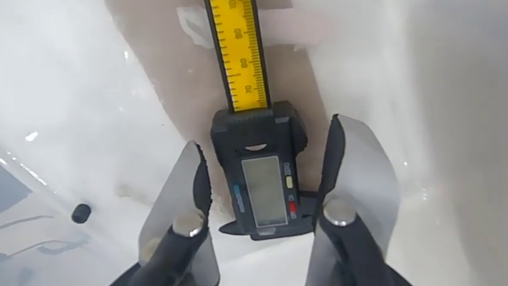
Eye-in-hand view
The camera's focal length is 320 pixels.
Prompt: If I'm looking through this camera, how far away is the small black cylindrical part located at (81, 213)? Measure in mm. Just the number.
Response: 153

